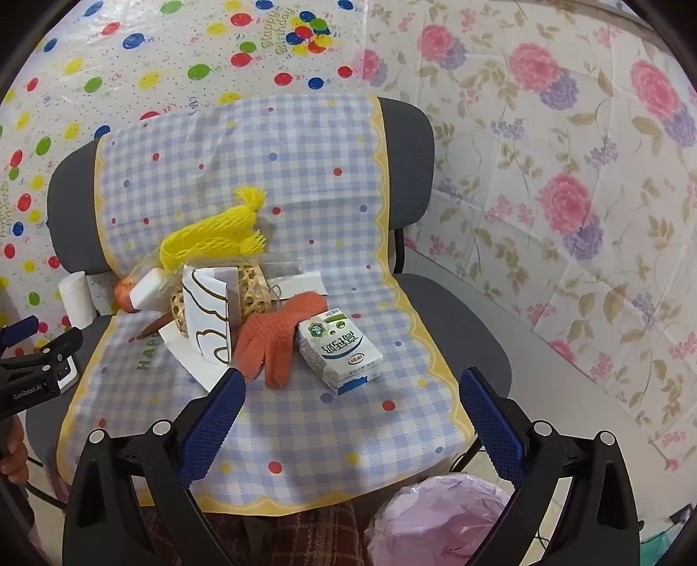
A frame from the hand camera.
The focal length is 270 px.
the orange glove near column 272, row 344 depth estimate - 32 cm
the milk carton near column 342, row 355 range from camera - 31 cm
deeper object, the point at column 405, row 194 vs the point at column 220, row 434 - the point at column 405, row 194
measured depth of the point at column 444, row 400 - 30 cm
nearer the camera, the point at column 550, row 190 or the point at column 213, row 480 - the point at column 213, row 480
